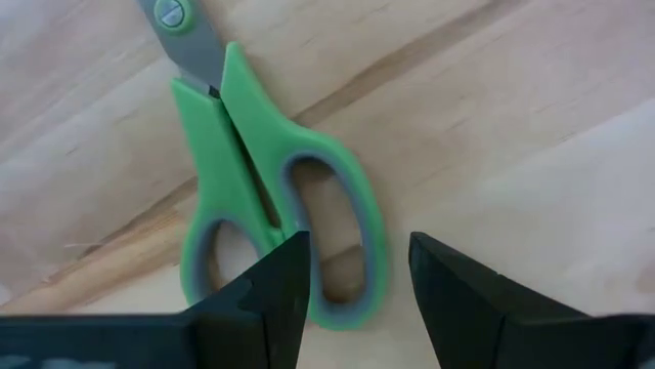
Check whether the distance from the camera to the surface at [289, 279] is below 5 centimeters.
No.
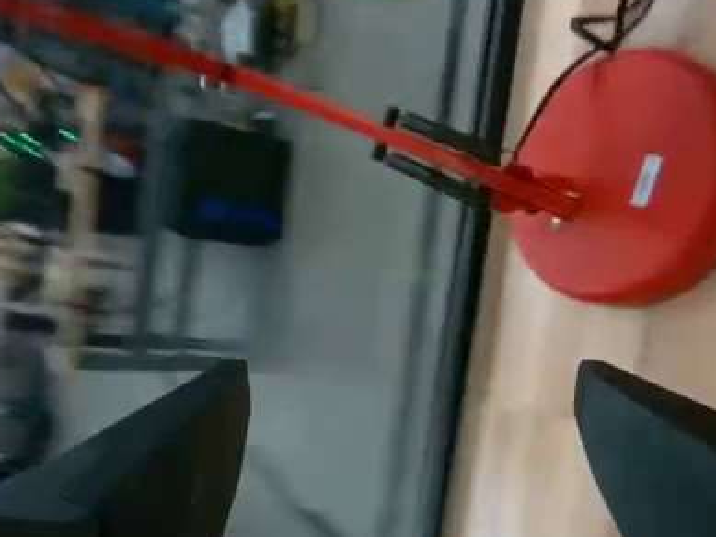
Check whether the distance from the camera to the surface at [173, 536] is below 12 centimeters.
Yes.
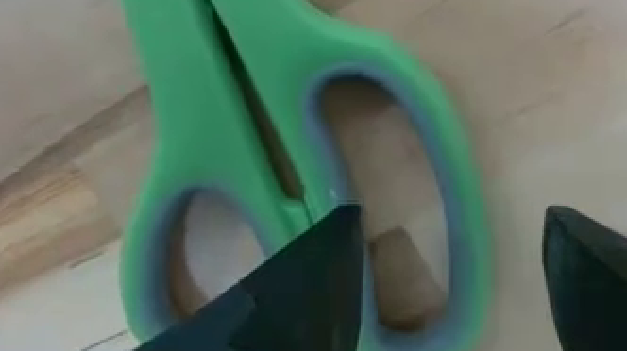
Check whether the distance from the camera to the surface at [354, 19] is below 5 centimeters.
No.
